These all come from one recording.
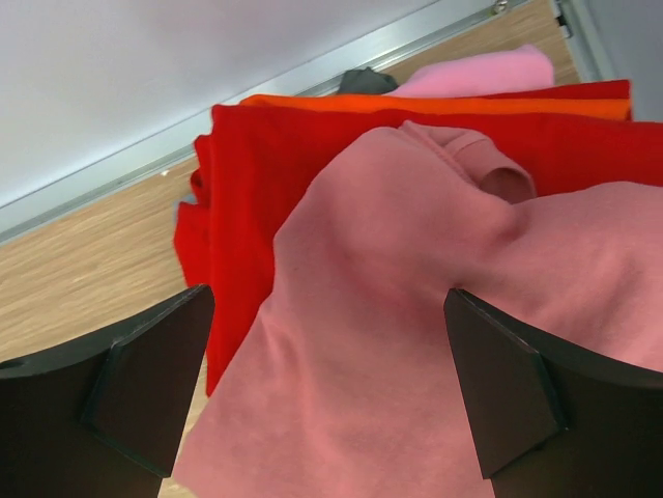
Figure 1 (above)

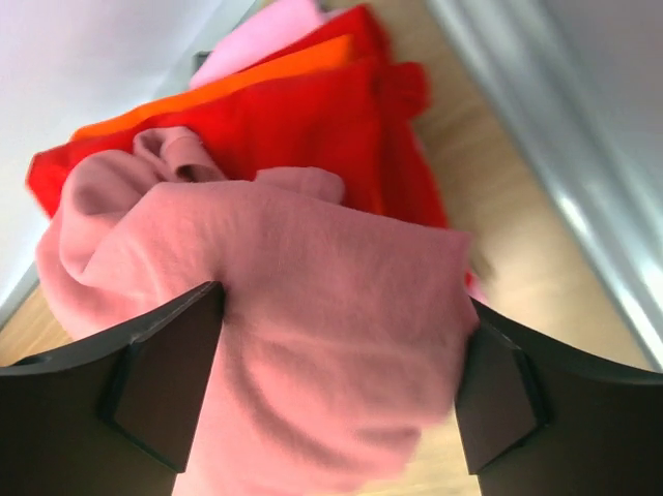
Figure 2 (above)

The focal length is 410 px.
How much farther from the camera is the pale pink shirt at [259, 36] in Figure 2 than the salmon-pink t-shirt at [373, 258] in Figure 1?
3.3 inches

